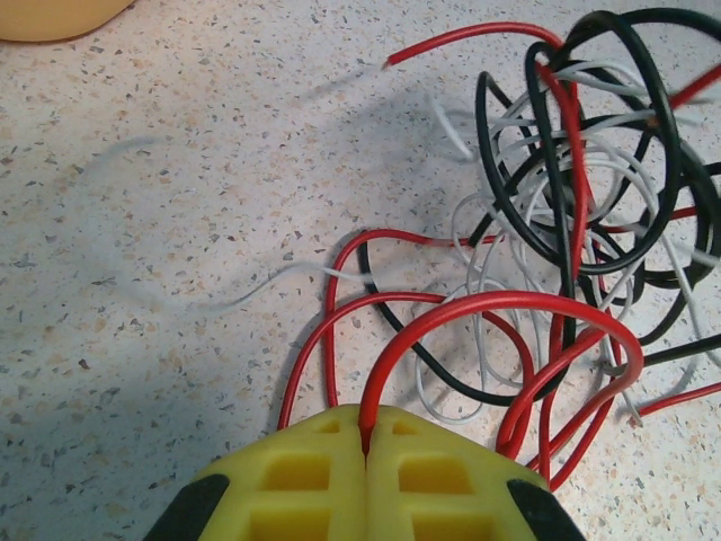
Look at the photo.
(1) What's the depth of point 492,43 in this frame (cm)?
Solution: 24.5 centimeters
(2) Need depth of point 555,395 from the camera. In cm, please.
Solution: 16.8 centimeters
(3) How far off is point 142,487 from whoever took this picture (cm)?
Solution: 12.0 centimeters
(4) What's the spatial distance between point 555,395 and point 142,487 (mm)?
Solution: 144 millimeters
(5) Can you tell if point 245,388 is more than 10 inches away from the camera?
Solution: no
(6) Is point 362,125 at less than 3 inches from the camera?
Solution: no
